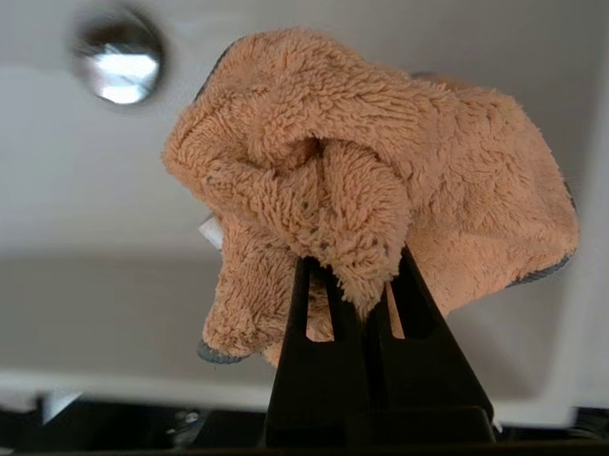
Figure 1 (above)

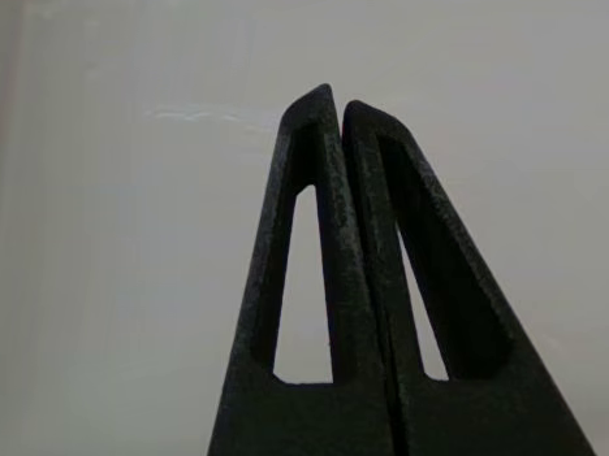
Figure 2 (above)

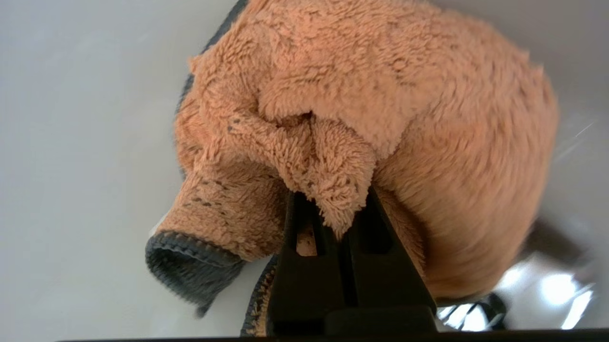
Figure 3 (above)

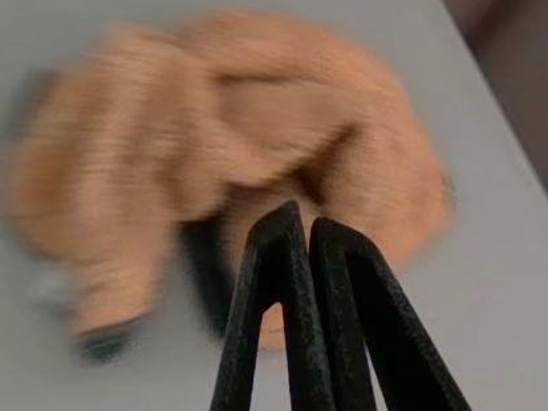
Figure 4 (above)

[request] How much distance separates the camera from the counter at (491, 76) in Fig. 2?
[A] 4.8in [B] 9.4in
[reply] [B]
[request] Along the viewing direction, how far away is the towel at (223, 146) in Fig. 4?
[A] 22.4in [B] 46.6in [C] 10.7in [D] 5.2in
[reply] [C]
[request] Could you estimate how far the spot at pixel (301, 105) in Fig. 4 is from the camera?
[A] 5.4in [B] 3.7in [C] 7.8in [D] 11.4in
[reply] [D]
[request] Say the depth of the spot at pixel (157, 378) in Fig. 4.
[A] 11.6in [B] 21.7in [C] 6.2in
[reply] [A]
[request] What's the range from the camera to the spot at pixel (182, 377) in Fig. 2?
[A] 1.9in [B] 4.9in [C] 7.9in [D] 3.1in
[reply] [C]
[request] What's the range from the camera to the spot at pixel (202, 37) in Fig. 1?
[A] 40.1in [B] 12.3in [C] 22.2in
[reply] [B]
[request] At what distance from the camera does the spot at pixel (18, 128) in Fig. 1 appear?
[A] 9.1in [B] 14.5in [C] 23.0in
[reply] [B]
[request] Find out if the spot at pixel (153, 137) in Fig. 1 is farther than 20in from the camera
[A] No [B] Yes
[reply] [A]
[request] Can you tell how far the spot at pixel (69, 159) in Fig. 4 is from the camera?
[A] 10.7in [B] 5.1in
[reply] [A]
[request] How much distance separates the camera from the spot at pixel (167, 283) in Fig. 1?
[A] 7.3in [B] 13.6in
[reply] [B]
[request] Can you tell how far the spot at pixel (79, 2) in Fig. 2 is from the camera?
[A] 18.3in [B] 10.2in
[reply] [B]
